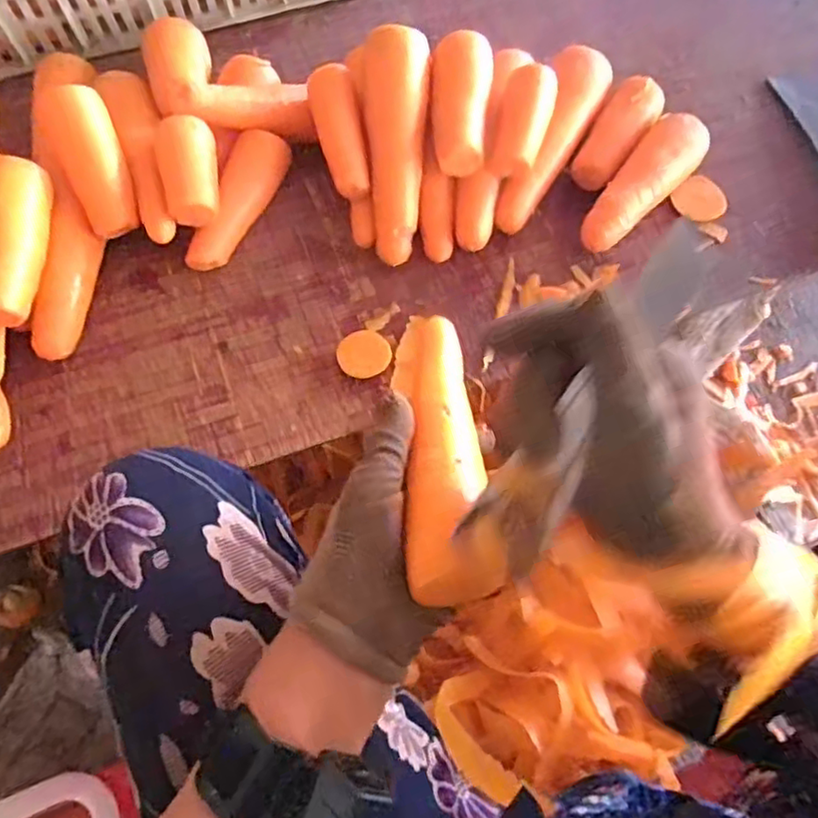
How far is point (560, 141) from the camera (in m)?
0.547
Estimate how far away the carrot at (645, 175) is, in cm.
56.6
